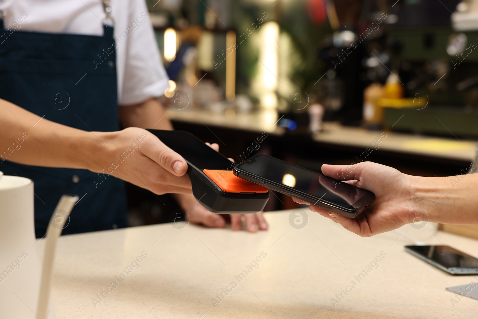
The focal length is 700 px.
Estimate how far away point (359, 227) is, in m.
0.831
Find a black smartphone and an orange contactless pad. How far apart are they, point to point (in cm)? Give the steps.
Black smartphone: at (305, 184), depth ≈ 78.6 cm
Orange contactless pad: at (233, 182), depth ≈ 78.6 cm
Gap across the image ≈ 8.1 cm
Depth gap = 78.6 − 78.6 = 0.0 cm
Straight-line distance = √(gap across the image² + depth gap²) = √(8.1² + 0.0²) = 8.1 cm
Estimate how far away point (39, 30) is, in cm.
104.5
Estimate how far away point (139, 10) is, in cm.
114.7
